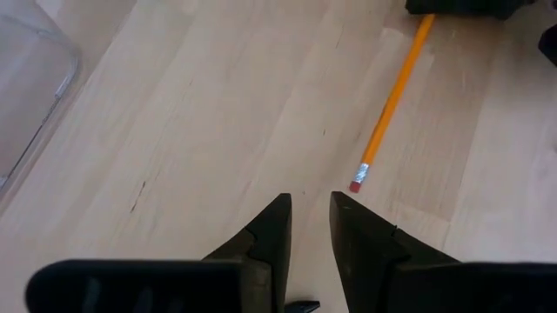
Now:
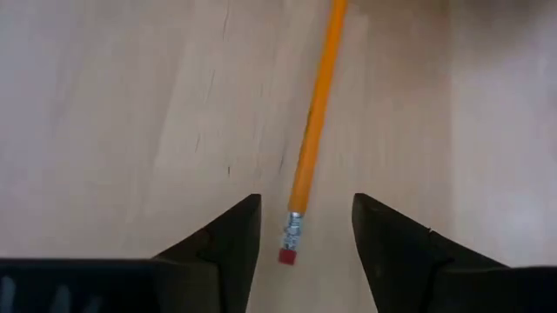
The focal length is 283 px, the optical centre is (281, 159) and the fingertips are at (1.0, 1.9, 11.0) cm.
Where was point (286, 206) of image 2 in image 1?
[359, 160]
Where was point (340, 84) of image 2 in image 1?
[406, 96]
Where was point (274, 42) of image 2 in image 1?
[368, 59]
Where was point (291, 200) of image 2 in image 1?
[363, 156]
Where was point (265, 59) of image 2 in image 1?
[360, 67]
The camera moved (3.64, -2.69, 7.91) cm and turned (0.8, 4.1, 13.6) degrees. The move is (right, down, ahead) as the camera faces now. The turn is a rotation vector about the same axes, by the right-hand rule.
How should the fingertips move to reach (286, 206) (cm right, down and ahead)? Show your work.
In image 1: (359, 160)
Lens distortion: small
Corrected for the turn = (359, 160) rotated by (-0.8, -4.1, -13.6) degrees = (336, 148)
Parallax in y = 148 - 206 = -58 px
Pixels from centre = 148 - 159 = -11 px
Depth = (focal length * move down - pixels from centre * move ahead) / parallax = (283 * (-2.69) - (-11) * 7.91) / (-58) = (-761.27 - (-87.01)) / (-58) = -674.26 / (-58) = 11.6 cm
Right of the camera = (x - centre x) * depth / focal length = (286 - 281) * 11.6 / 283 = 0.2 cm
Down from the camera = (y - centre y) * depth / focal length = (206 - 159) * 11.6 / 283 = 1.9 cm
From the fingertips = (right, down, depth) - fingertips = (0.2, 1.9, 11.6) - (1.0, 1.9, 11.0) = (-0.8, 0.0, 0.6) cm
Would the fingertips close on that exact spot? maybe
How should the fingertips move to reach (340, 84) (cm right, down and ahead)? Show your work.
In image 1: (406, 96)
Lens distortion: small
Corrected for the turn = (406, 96) rotated by (-0.8, -4.1, -13.6) degrees = (365, 77)
Parallax in x = 365 - 340 = 25 px
Pixels from centre = 365 - 281 = 84 px
Depth = (focal length * move right - pixels from centre * move ahead) / parallax = (283 * 3.64 - 84 * 7.91) / 25 = (1030.12 - 664.44) / 25 = 365.68 / 25 = 14.6 cm
Right of the camera = (x - centre x) * depth / focal length = (340 - 281) * 14.6 / 283 = 3.0 cm
Down from the camera = (y - centre y) * depth / focal length = (84 - 159) * 14.6 / 283 = -3.9 cm
From the fingertips = (right, down, depth) - fingertips = (3.0, -3.9, 14.6) - (1.0, 1.9, 11.0) = (2.0, -5.8, 3.6) cm
Would the fingertips close on that exact spot? no
